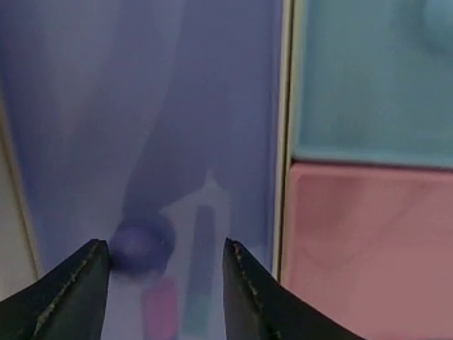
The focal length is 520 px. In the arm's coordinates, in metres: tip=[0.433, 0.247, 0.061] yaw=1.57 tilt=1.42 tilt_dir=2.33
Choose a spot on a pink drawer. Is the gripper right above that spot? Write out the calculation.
Pink drawer: pixel (411, 257)
Where the gripper would land: (163, 251)
Offset right in the picture ≈ 0.004 m
Offset up in the picture ≈ 0.002 m
Picture right, in the arm's axes = (cos(yaw), sin(yaw)) = (cos(1.57), sin(1.57)) = (0.001, 1.000)
Picture up, in the arm's axes = (-sin(yaw), cos(yaw)) = (-1.000, 0.001)
Move = offset right * picture right + offset up * picture up = 0.004 * (0.001, 1.000) + 0.002 * (-1.000, 0.001) = (-0.002, 0.004) m
New position = tip + move = (0.433, 0.247) + (-0.002, 0.004) = (0.431, 0.251) m
Length of the move = sqrt((-0.002)^2 + 0.004^2) = 0.004 m
Lined up (within 0.02 m)? 0.004 < 0.02, so yes
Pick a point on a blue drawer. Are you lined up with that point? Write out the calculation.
Blue drawer: pixel (452, 38)
Where the gripper would land: (163, 251)
Offset right in the picture ≈ -0.022 m (measured parallel to the ground, though from here the point appears right of the landing spot)
Offset up in the picture ≈ 0.055 m
Picture right, in the arm's axes = (cos(yaw), sin(yaw)) = (cos(1.57), sin(1.57)) = (0.001, 1.000)
Picture up, in the arm's axes = (-sin(yaw), cos(yaw)) = (-1.000, 0.001)
Move = offset right * picture right + offset up * picture up = -0.022 * (0.001, 1.000) + 0.055 * (-1.000, 0.001) = (-0.055, -0.022) m
New position = tip + move = (0.433, 0.247) + (-0.055, -0.022) = (0.378, 0.225) m
Length of the move = sqrt((-0.055)^2 + (-0.022)^2) = 0.059 m
Lined up (within 0.02 m)? 0.059 >= 0.02, so no
